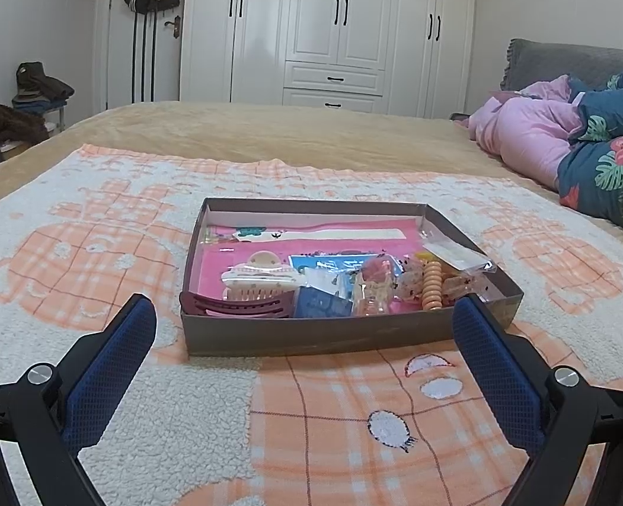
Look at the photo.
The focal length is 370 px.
[INFO] est. distance pixel (561, 57) to pixel (358, 219) (m): 1.908
[INFO] which farther pixel (375, 316) or pixel (364, 160): pixel (364, 160)
[INFO] pixel (438, 399) to pixel (375, 316) straight line (m): 0.079
[INFO] far object pixel (358, 219) vs pixel (438, 399): pixel (358, 219)
[INFO] depth separation pixel (233, 442) to pixel (561, 57) (m): 1.248
[INFO] pixel (67, 324) depth from viewpoint (m): 0.248
